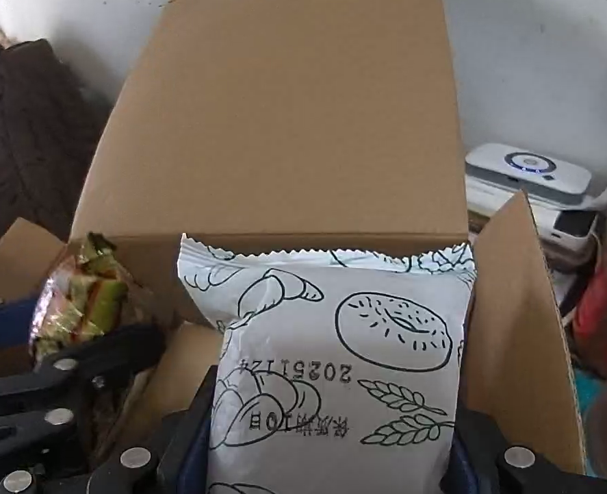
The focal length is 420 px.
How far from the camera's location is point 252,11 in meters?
0.27

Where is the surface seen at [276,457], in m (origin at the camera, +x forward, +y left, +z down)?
(0.078, 0.006, 0.043)

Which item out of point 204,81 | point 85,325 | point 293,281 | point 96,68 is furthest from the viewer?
point 96,68

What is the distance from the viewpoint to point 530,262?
12.2cm

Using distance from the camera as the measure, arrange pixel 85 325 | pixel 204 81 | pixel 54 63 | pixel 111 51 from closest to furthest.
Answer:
1. pixel 85 325
2. pixel 204 81
3. pixel 54 63
4. pixel 111 51

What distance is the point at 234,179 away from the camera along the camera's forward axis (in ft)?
0.71

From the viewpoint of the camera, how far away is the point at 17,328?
14.9cm

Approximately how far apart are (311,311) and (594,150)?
0.965 feet

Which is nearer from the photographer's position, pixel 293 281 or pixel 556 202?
pixel 293 281

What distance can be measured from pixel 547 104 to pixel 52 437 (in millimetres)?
352

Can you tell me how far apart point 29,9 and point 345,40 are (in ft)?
4.85

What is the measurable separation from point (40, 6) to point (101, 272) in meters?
1.36

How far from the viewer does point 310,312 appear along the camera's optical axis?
94mm

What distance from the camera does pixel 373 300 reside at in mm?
97

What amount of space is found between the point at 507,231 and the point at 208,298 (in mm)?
110

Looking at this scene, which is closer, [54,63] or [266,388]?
[266,388]

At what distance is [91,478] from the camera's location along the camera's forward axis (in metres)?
0.07

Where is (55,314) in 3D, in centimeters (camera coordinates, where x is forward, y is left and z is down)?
(12.8, 8.7, 2.3)

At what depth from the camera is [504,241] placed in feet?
0.47

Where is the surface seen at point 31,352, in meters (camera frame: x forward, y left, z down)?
(0.127, 0.100, 0.037)

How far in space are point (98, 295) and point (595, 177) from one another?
33.4cm

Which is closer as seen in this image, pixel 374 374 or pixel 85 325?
pixel 374 374

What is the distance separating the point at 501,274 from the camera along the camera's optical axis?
13.8 cm
